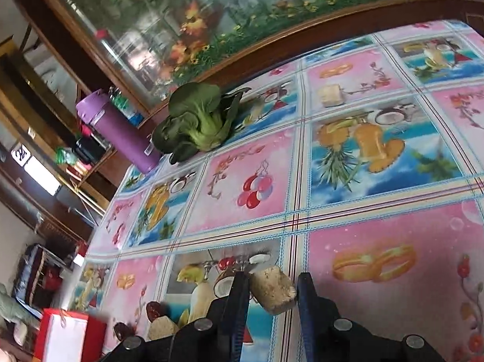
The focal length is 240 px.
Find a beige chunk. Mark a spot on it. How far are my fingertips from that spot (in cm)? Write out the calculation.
Where the fingertips would meet: at (274, 282), depth ≈ 12.9 cm
Beige chunk: at (272, 288), depth ≈ 11.6 cm
Forward = object depth - fingertip depth = 11.6 - 12.9 = -1.3 cm
Right of the fingertips ≈ -0.1 cm
Down from the fingertips ≈ -0.1 cm
Distance = √(forward² + right² + down²) = √((-1.3)² + (-0.1)² + (-0.1)²) = 1.3 cm
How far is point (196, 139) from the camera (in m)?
0.312
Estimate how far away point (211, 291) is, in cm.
18.7
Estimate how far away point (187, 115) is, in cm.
29.8
